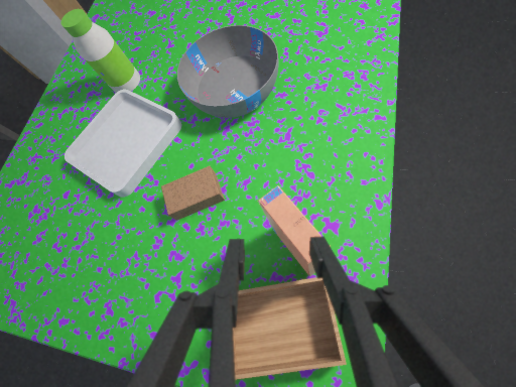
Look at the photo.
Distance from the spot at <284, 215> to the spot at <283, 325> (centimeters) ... 11.9 centimeters
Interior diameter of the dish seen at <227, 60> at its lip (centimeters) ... 12.4 centimeters
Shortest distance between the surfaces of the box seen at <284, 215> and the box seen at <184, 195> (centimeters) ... 6.6 centimeters
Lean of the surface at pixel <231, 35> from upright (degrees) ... 9 deg
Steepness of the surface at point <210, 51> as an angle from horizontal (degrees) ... 71 deg
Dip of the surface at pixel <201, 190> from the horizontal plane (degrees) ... 0 deg
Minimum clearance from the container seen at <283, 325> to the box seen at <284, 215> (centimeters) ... 0.4 centimeters
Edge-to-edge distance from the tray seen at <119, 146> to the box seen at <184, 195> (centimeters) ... 4.5 centimeters
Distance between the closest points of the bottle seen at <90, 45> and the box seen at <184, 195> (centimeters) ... 18.5 centimeters
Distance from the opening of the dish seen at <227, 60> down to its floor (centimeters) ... 3.7 centimeters
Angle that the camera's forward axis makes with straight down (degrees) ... 24 deg
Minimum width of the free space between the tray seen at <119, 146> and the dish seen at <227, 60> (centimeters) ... 2.6 centimeters
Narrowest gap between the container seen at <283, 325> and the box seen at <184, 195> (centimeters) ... 9.7 centimeters
